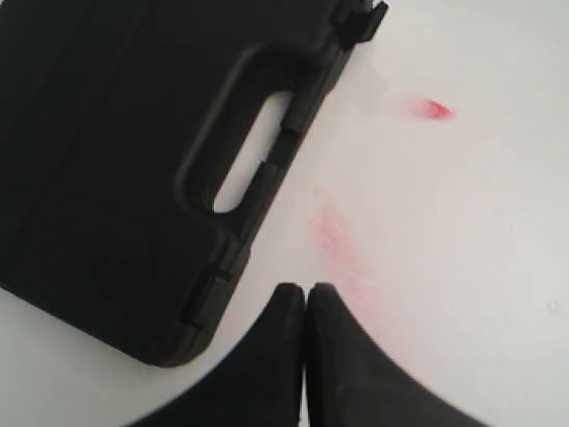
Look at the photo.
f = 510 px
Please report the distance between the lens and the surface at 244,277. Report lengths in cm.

Approximately 32.4cm.

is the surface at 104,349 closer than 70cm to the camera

Yes.

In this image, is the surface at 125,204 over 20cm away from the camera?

Yes.

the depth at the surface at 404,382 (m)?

Approximately 0.076m.

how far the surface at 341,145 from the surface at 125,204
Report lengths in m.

Approximately 0.139m.

